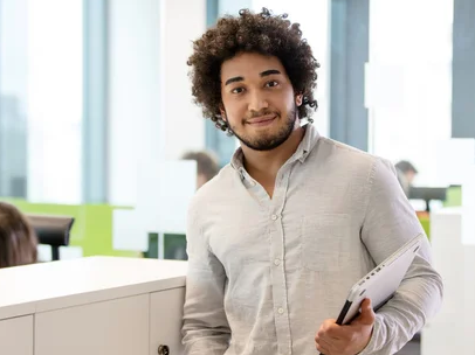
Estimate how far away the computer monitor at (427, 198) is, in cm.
375.6
